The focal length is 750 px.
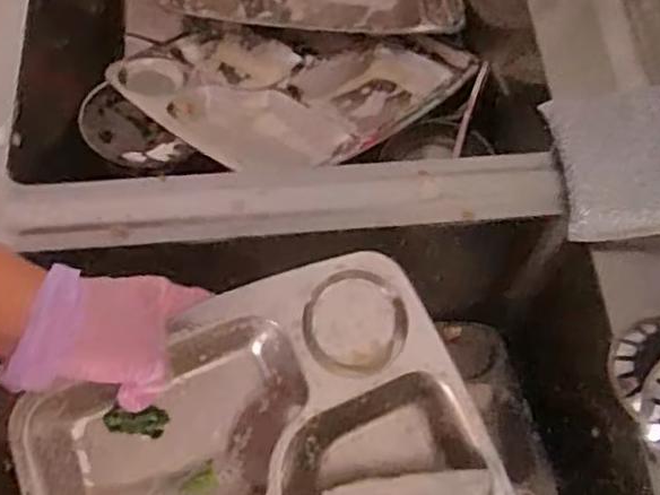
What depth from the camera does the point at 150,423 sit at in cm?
43.5

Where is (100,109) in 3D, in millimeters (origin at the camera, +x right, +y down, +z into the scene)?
(-230, -139, 762)

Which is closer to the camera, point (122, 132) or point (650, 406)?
point (650, 406)

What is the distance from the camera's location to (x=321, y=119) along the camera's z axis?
0.696 meters

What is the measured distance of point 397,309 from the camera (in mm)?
445

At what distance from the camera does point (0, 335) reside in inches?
14.40

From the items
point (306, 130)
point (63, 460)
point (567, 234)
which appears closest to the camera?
point (63, 460)

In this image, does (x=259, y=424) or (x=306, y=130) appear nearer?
(x=259, y=424)

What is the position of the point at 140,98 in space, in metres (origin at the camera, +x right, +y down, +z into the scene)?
(-0.168, -0.132, 0.675)

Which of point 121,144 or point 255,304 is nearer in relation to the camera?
point 255,304

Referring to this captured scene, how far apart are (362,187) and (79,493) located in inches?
10.41

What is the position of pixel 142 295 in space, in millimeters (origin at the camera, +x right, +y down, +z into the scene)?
(-101, 26, 410)

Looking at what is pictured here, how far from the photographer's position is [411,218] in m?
0.522

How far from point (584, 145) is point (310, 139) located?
10.29 inches

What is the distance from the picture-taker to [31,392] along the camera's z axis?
40.1 centimetres

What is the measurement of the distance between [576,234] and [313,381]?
0.214 metres

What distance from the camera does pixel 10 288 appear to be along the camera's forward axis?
36.5cm

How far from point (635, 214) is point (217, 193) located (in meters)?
0.292

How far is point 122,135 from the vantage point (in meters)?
0.767

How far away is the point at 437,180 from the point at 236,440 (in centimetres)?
22.5

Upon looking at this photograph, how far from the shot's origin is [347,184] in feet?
1.752

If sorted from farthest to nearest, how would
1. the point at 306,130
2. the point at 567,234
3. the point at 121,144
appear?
the point at 121,144 → the point at 306,130 → the point at 567,234

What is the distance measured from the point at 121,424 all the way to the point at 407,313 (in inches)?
6.95
